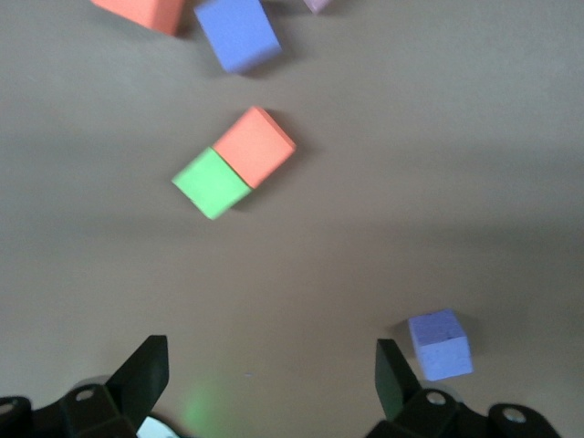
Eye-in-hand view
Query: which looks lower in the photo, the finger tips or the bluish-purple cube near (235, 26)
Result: In the photo, the finger tips appear lower than the bluish-purple cube near (235, 26).
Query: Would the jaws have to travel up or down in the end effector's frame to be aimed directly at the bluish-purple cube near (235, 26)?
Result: It's up.
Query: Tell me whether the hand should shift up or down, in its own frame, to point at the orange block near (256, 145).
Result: Move the gripper up.
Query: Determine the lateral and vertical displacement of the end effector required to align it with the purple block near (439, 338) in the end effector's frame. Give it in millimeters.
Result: Go 193 millimeters right and 108 millimeters down.
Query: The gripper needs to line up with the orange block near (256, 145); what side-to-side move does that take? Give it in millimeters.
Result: My estimate is 30 millimeters left.
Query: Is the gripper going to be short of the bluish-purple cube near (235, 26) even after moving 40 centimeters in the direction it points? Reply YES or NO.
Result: NO
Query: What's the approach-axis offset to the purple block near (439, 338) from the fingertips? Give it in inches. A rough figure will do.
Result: 11 inches from the fingertips.
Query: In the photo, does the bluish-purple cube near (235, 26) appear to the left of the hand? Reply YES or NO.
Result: YES
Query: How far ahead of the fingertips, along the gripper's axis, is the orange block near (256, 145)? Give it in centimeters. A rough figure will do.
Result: About 22 centimeters along the axis.
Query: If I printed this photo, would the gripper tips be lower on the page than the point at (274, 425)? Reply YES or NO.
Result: NO.
